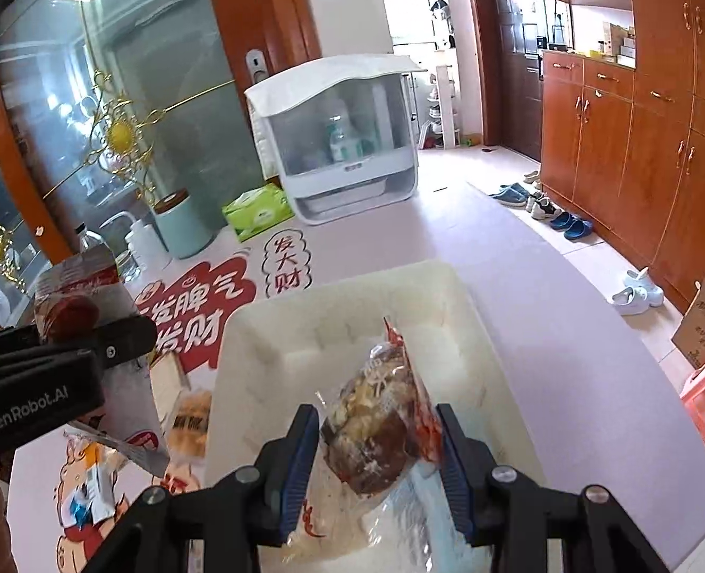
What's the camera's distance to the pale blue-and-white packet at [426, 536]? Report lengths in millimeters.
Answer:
166 millimeters
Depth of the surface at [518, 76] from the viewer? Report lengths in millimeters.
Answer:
2080 millimeters
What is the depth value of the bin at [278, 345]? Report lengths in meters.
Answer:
0.35 meters
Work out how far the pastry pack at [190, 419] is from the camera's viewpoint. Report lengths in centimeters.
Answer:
28 centimeters
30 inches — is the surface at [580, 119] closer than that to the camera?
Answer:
no
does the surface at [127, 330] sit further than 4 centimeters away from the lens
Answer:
yes
